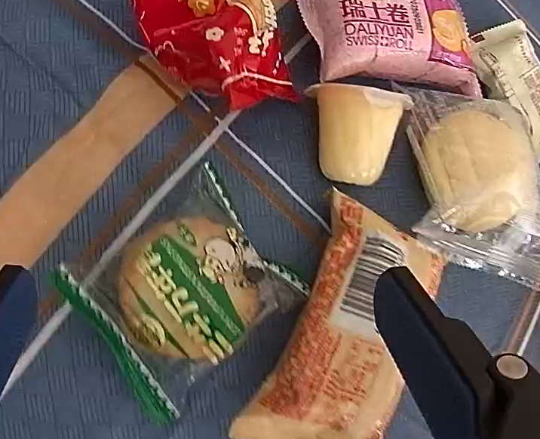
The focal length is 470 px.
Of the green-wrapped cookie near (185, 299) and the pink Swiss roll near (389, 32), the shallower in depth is the green-wrapped cookie.
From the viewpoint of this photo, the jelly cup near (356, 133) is 18.3 cm away.
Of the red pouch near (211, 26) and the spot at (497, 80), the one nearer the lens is the red pouch near (211, 26).
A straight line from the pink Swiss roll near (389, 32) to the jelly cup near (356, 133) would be 5.3 cm long.
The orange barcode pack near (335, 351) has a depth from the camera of 16.3 cm.
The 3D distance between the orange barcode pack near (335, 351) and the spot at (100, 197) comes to 10.6 cm.
